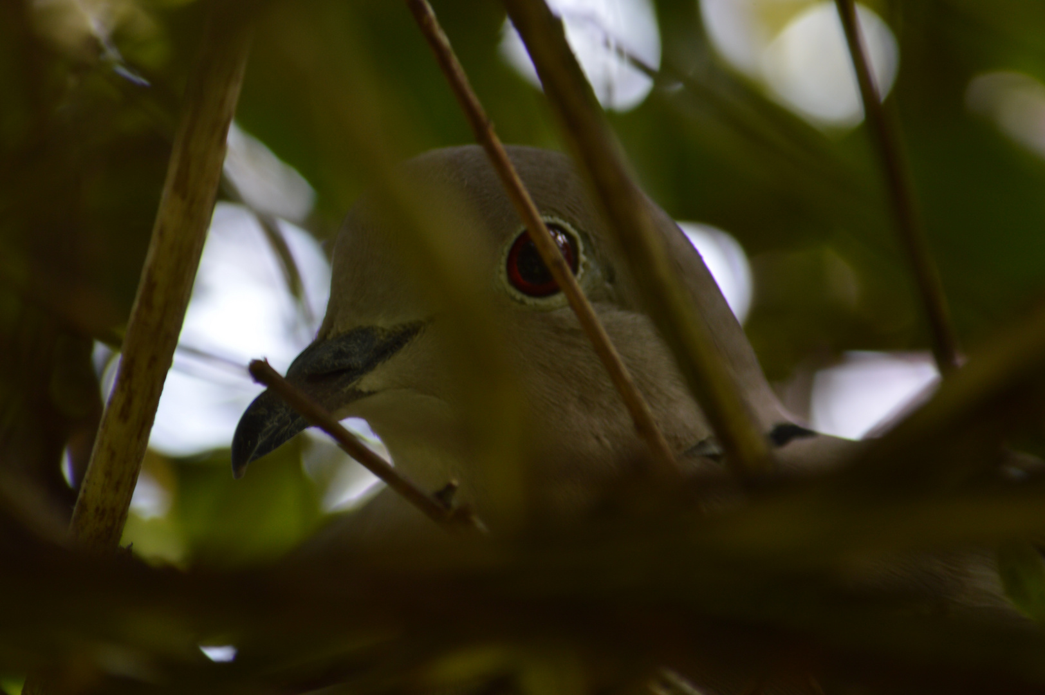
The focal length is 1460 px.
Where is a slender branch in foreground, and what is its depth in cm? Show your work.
Location: (363, 454)
Opposite edges: (249, 363), (484, 529)
Apparent size = sqrt((484 - 249)^2 + (529 - 363)^2) = 288 px
Physical size ≈ 2.5 cm
Depth = focal length * physical size / apparent size = 1460 * 2.5 / 288 = 12.7 cm
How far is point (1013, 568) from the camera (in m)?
0.129
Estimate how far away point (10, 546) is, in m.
0.101
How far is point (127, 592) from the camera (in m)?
0.100
